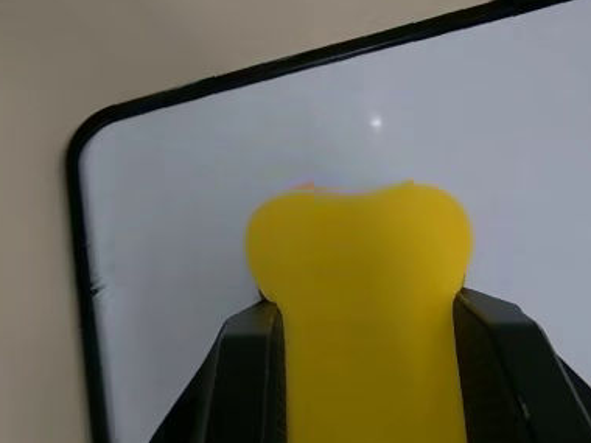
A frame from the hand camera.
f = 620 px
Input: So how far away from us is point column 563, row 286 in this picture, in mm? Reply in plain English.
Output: Point column 563, row 286 sits about 106 millimeters away.
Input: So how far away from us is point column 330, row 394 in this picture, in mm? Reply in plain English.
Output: Point column 330, row 394 sits about 86 millimeters away.
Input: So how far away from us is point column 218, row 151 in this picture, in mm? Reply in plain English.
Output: Point column 218, row 151 sits about 124 millimeters away.
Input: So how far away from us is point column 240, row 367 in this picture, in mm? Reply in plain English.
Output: Point column 240, row 367 sits about 74 millimeters away.
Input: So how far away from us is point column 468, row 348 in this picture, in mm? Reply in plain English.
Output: Point column 468, row 348 sits about 83 millimeters away.
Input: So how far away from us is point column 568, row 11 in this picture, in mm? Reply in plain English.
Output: Point column 568, row 11 sits about 128 millimeters away.
